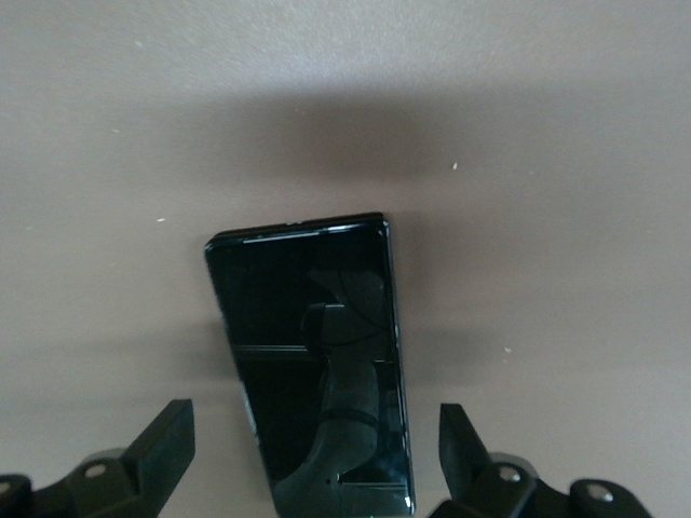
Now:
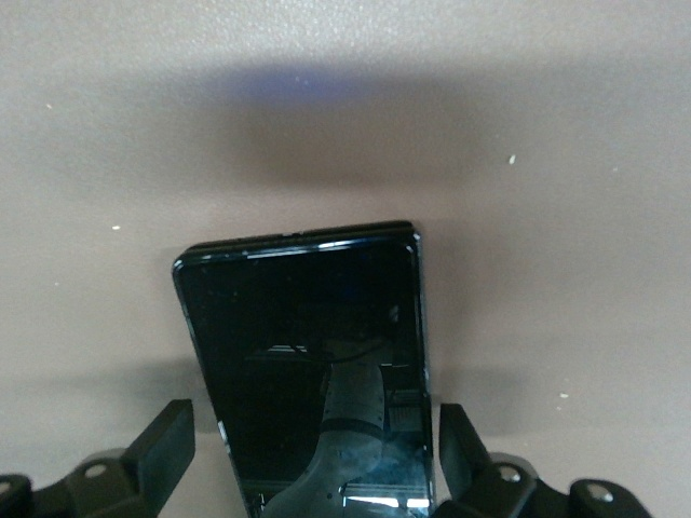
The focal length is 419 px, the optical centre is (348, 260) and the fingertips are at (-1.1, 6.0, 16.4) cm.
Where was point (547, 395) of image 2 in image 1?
[495, 350]
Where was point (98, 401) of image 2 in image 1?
[140, 361]
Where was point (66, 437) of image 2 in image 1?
[111, 392]
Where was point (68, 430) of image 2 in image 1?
[113, 385]
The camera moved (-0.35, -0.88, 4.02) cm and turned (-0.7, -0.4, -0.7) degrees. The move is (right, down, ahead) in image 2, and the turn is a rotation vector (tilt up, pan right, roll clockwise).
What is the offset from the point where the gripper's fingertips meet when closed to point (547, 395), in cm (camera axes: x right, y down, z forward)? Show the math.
In image 1: (495, 350)
Lens distortion: small
Corrected for the turn = (495, 350) rotated by (0.7, 0.4, 0.7) degrees = (497, 347)
Disparity in x = 497 - 547 = -50 px
Pixels from centre = 497 - 348 = 149 px
Depth = (focal length * move right - pixels from centre * move ahead) / disparity = (419 * (-0.35) - 149 * 4.02) / (-50) = (-146.65 - 598.98) / (-50) = -745.63 / (-50) = 14.9 cm
Right of the camera = (x - centre x) * depth / focal length = (547 - 348) * 14.9 / 419 = 7.1 cm
Down from the camera = (y - centre y) * depth / focal length = (395 - 260) * 14.9 / 419 = 4.8 cm
From the fingertips = (right, down, depth) - fingertips = (7.1, 4.8, 14.9) - (-1.1, 6.0, 16.4) = (8.2, -1.2, -1.5) cm
Would closing now pinch that exact spot? no
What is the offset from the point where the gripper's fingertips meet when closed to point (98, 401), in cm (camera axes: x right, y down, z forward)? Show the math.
In image 1: (140, 361)
Lens distortion: small
Corrected for the turn = (140, 361) rotated by (0.7, 0.4, 0.7) degrees = (143, 353)
Disparity in y = 353 - 401 = -48 px
Pixels from centre = 353 - 260 = 93 px
Depth = (focal length * move down - pixels from centre * move ahead) / disparity = (419 * (-0.88) - 93 * 4.02) / (-48) = (-368.72 - 373.86) / (-48) = -742.58 / (-48) = 15.5 cm
Right of the camera = (x - centre x) * depth / focal length = (98 - 348) * 15.5 / 419 = -9.2 cm
Down from the camera = (y - centre y) * depth / focal length = (401 - 260) * 15.5 / 419 = 5.2 cm
From the fingertips = (right, down, depth) - fingertips = (-9.2, 5.2, 15.5) - (-1.1, 6.0, 16.4) = (-8.1, -0.8, -0.9) cm
Would closing now pinch that exact spot? no
